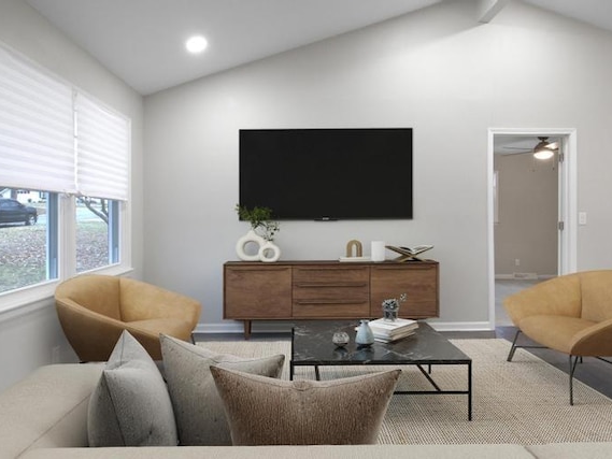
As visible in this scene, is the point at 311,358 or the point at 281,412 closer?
the point at 281,412

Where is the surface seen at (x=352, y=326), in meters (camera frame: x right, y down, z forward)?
(0.31, 0.65, 3.30)

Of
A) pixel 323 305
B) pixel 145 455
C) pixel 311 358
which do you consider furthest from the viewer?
pixel 323 305

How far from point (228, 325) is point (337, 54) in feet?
9.48

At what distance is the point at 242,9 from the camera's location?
12.0 ft

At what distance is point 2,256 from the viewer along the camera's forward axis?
8.76 feet

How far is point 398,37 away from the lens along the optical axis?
485 centimetres

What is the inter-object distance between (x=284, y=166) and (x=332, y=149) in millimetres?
504

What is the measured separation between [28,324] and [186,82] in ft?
9.34

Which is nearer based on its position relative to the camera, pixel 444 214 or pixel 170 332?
pixel 170 332

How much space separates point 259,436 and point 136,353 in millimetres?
467

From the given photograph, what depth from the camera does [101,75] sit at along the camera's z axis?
3.86 m

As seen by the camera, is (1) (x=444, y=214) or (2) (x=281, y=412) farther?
(1) (x=444, y=214)

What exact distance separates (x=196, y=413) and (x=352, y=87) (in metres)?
4.16

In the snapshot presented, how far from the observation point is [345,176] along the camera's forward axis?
15.9 ft

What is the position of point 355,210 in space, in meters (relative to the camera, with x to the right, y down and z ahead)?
(0.49, -0.19, 4.83)

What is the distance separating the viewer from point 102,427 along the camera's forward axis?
1.03m

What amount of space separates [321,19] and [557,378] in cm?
342

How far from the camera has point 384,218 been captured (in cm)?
485

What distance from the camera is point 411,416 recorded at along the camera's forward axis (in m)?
2.70

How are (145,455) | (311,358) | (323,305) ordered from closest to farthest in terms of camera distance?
(145,455) → (311,358) → (323,305)

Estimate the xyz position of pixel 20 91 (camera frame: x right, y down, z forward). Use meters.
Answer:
(-1.60, -0.78, 2.71)

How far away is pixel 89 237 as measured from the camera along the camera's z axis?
3.82 m
